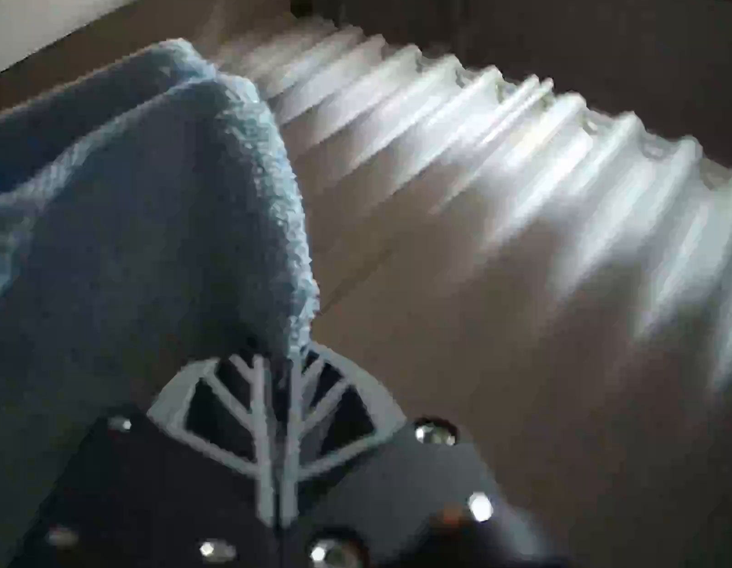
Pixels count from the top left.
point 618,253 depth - 55.5 in.
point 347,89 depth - 79.2 in.
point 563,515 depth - 39.4 in.
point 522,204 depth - 62.3 in.
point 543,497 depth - 40.6 in.
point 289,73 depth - 87.2 in.
